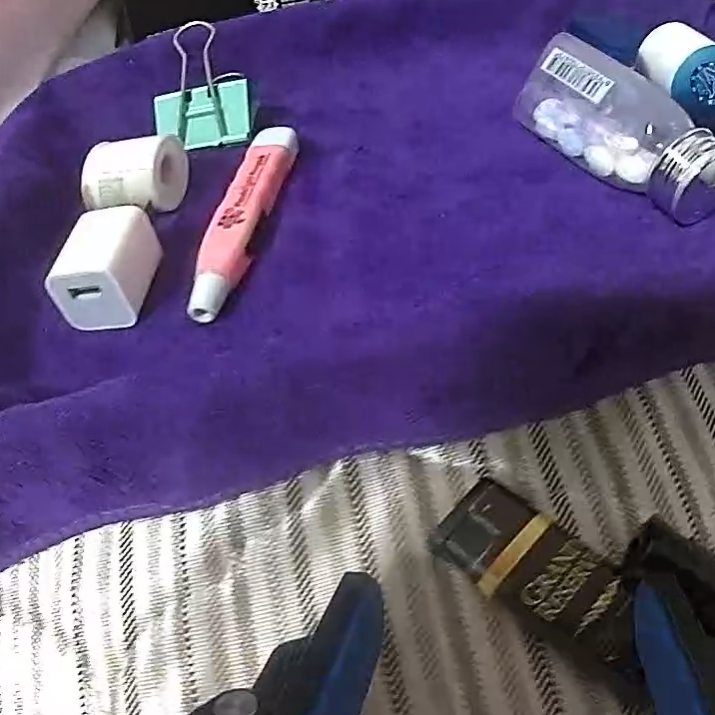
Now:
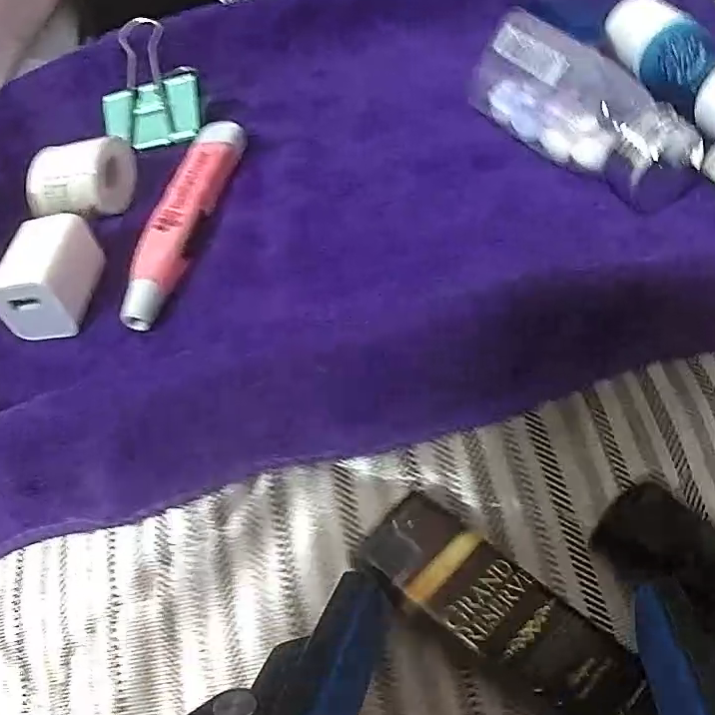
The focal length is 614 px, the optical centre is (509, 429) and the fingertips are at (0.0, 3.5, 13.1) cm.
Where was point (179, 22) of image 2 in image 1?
[228, 27]
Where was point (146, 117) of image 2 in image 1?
[197, 118]
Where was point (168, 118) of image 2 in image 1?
[219, 120]
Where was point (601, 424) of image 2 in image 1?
[653, 420]
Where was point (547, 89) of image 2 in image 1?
[591, 108]
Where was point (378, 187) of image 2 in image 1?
[433, 195]
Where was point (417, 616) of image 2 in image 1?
[494, 594]
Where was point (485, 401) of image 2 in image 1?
[545, 397]
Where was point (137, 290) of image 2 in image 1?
[203, 282]
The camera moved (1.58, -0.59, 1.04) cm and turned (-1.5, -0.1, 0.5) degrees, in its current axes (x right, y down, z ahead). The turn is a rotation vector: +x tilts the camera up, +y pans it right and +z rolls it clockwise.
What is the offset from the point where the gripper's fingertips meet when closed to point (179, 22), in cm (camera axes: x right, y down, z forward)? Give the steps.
Same point in image 1: (228, 27)
Lens distortion: too large to triangulate
Depth ≈ 19.3 cm
Right of the camera ≈ -14.2 cm
Down from the camera ≈ -17.6 cm
Offset = (right, down, depth) − fingertips = (-14.2, -17.6, 19.3) − (0.0, 3.5, 13.1) = (-14.2, -21.1, 6.2) cm
Between the fingers? no
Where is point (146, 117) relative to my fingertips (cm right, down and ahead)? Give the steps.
Same point in image 1: (197, 118)
Lens distortion: too large to triangulate
Depth ≈ 18.2 cm
Right of the camera ≈ -13.9 cm
Down from the camera ≈ -11.9 cm
Offset = (right, down, depth) − fingertips = (-13.9, -11.9, 18.2) − (0.0, 3.5, 13.1) = (-13.9, -15.4, 5.1) cm
Between the fingers? no
